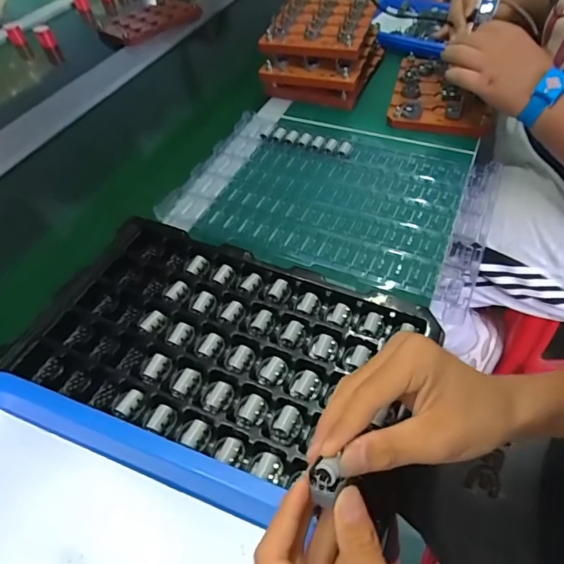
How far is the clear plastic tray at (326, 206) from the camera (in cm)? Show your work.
Opposite edges: (161, 201), (468, 303)
True size: about 39.8 cm
Size in pixels = sqrt((468 - 161)^2 + (303 - 201)^2) = 324 px
Focal length: about 440 px
Distance from the camera = focal length * true size / size in pixels = 440 * 39.8 / 324 = 54.0 cm
